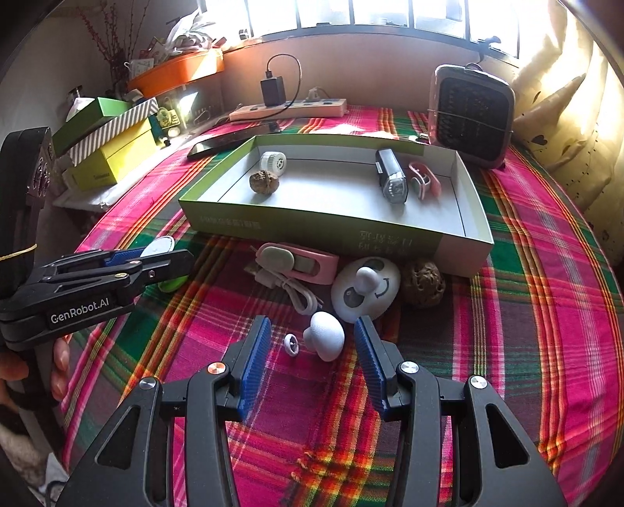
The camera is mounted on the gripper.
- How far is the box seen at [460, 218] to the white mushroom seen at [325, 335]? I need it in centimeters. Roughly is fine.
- 16 cm
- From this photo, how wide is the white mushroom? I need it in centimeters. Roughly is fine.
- 2 cm
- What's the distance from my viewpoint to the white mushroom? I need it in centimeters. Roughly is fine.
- 11 cm
